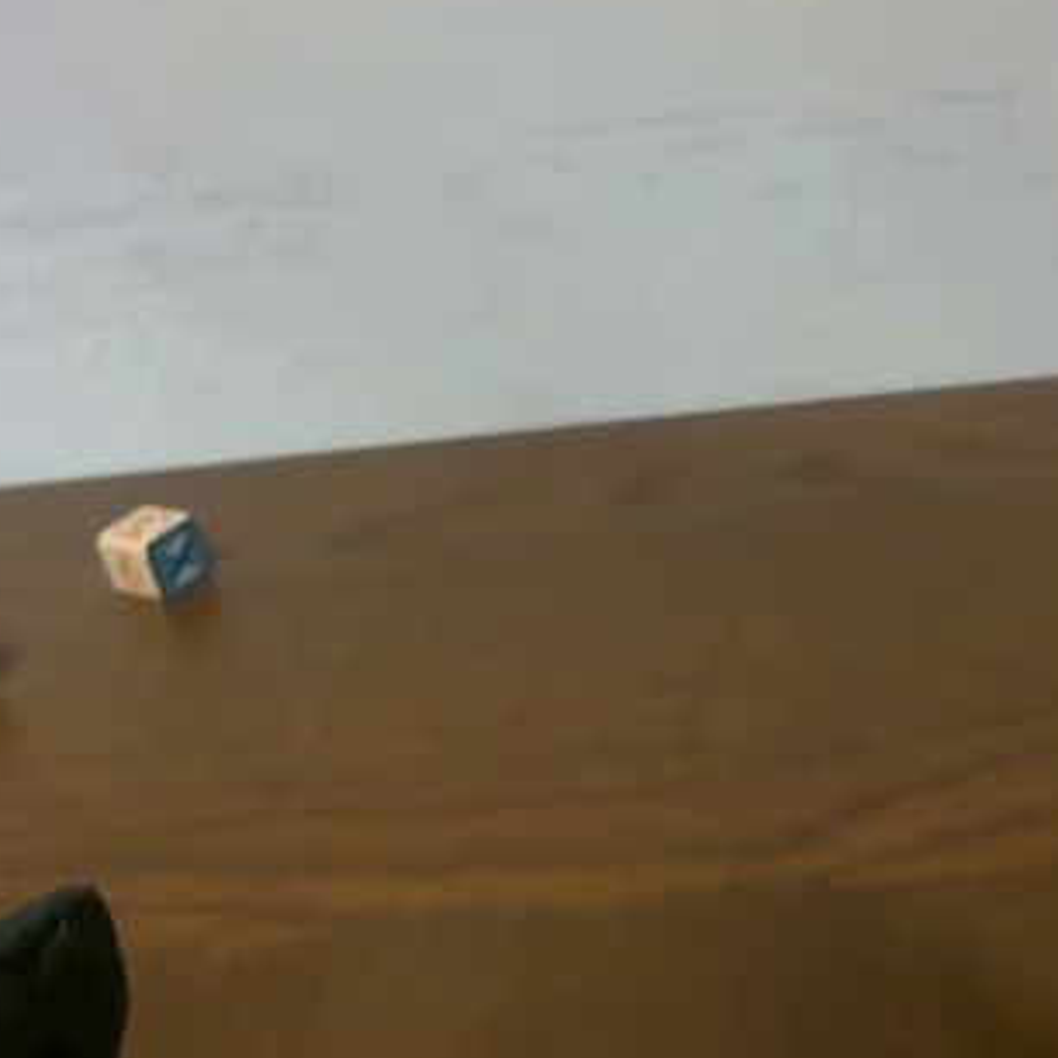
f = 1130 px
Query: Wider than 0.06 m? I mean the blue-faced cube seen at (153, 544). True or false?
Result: false
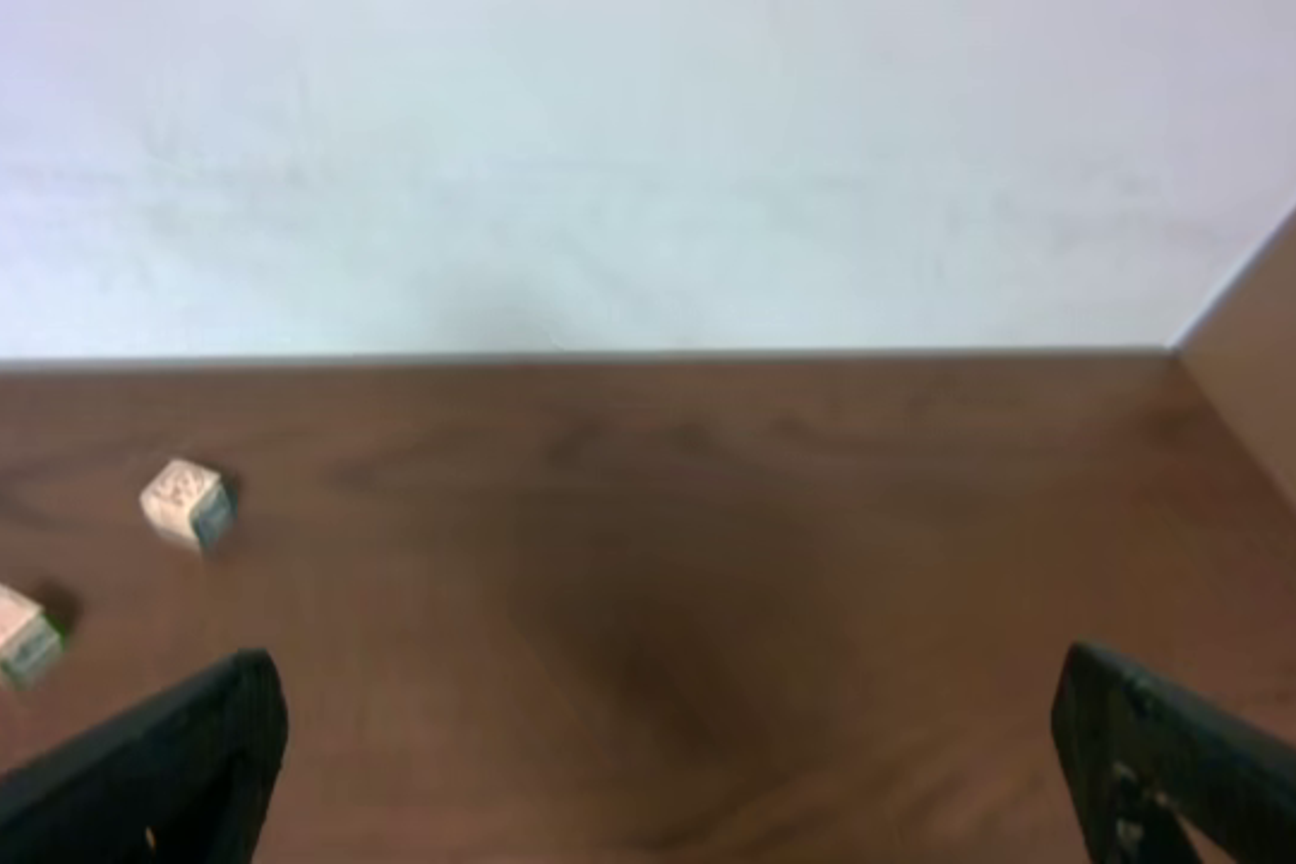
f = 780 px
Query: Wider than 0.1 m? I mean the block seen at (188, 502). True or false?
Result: false
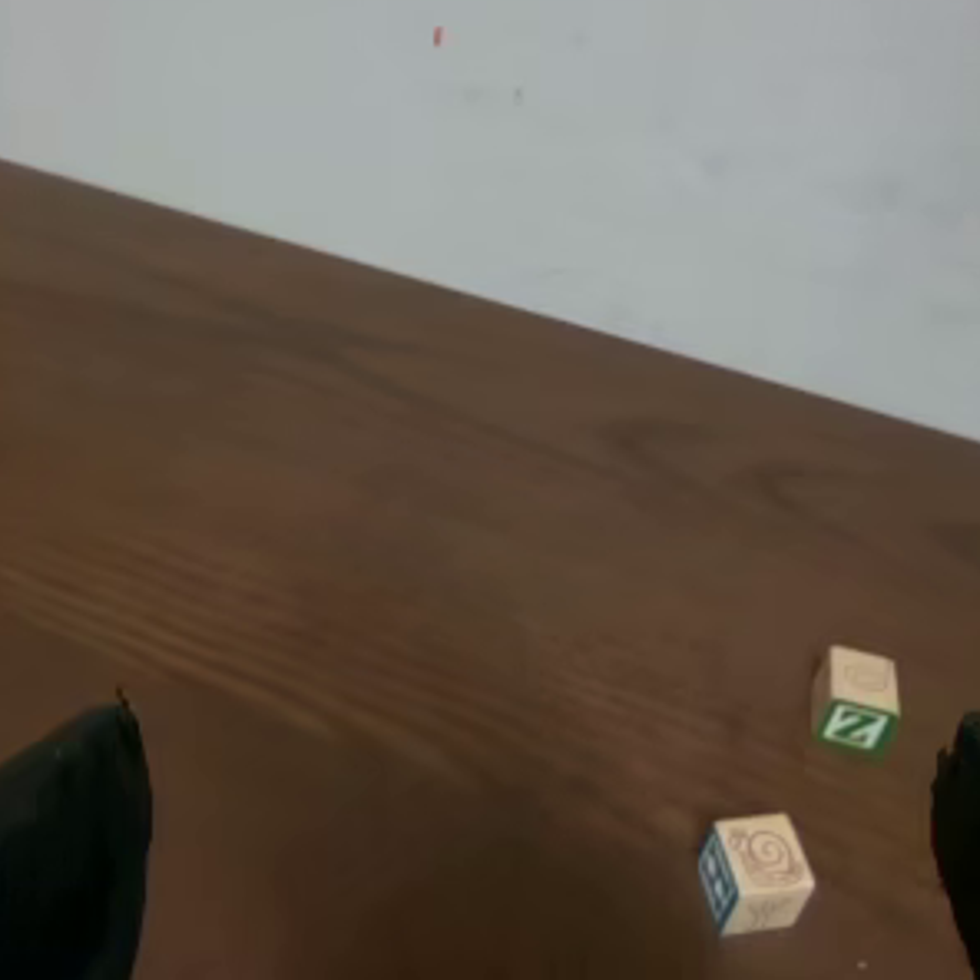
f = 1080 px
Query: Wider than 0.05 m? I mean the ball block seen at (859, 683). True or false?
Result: false
